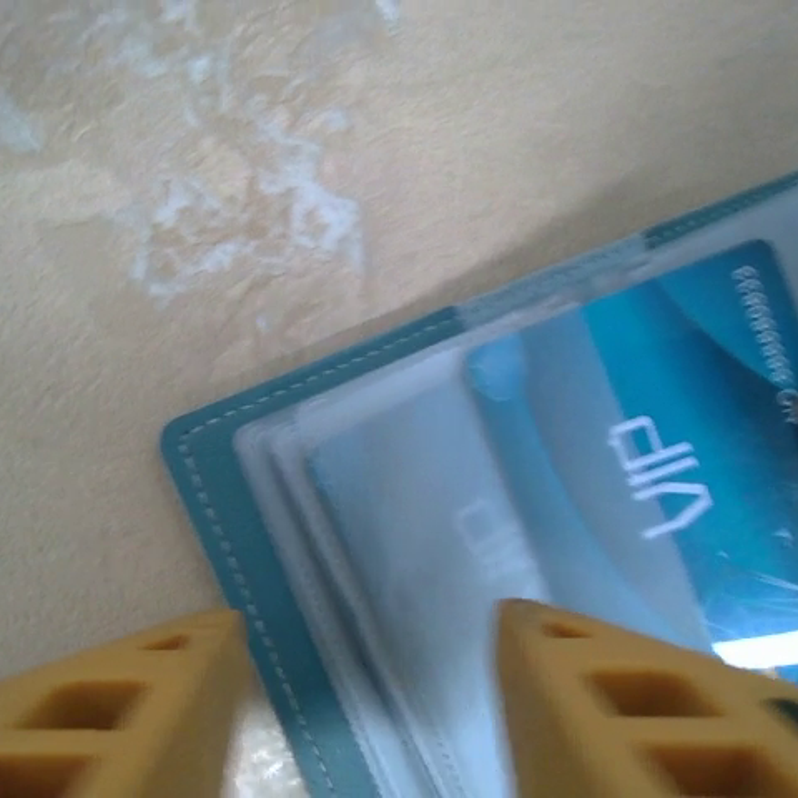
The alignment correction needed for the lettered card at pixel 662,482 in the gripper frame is 5.2 cm right and 0.9 cm up.
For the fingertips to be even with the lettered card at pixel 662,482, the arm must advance 2.5 cm.
